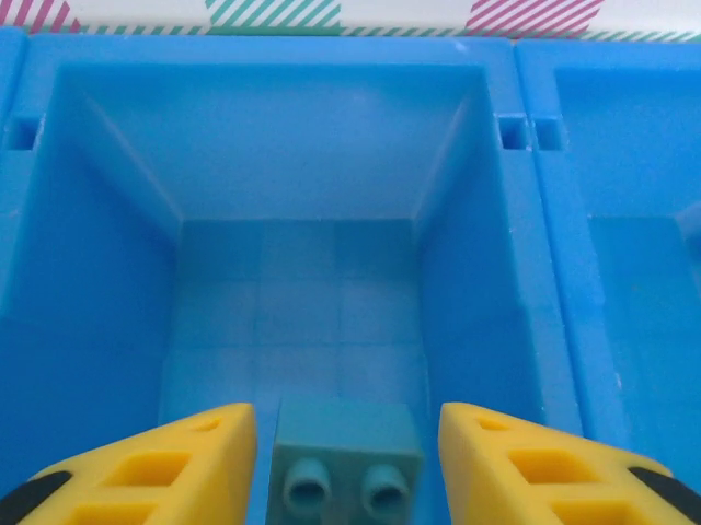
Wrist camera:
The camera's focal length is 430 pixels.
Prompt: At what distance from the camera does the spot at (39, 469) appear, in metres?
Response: 0.118 m.

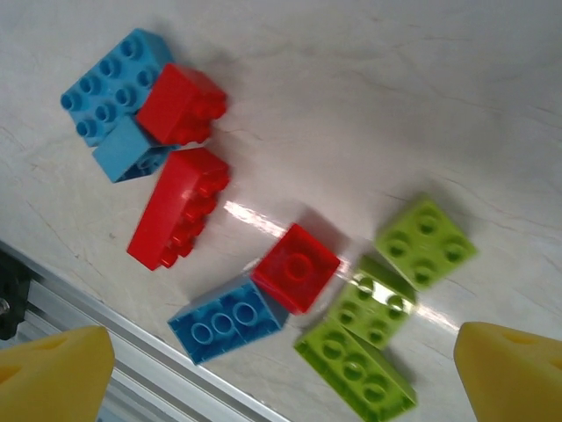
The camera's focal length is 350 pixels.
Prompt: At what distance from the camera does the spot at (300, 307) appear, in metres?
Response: 0.158 m.

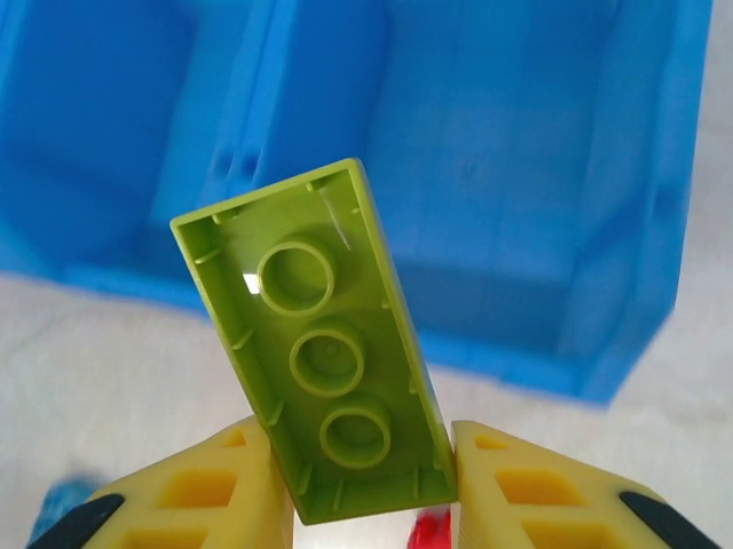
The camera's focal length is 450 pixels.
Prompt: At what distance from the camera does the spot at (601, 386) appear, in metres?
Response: 0.165 m.

